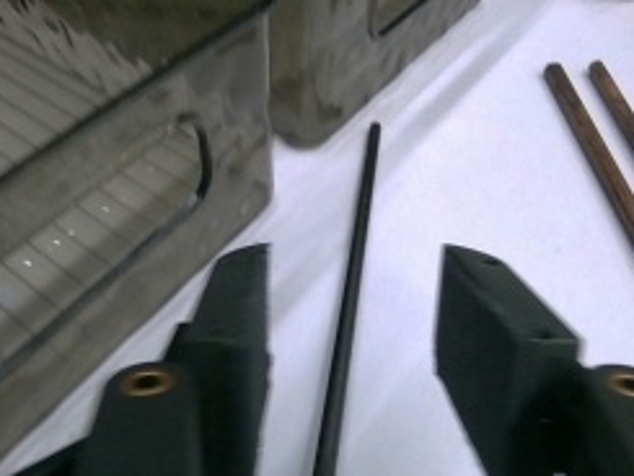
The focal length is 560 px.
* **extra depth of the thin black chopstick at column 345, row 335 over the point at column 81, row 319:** 32 millimetres
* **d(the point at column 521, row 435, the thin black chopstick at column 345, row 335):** 98 millimetres
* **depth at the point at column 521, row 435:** 76 millimetres
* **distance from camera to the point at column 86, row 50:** 222 millimetres
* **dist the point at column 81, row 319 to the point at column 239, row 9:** 94 millimetres
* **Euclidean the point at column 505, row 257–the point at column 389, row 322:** 50 millimetres
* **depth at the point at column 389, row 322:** 176 millimetres
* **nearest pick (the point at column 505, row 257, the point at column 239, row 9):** the point at column 239, row 9
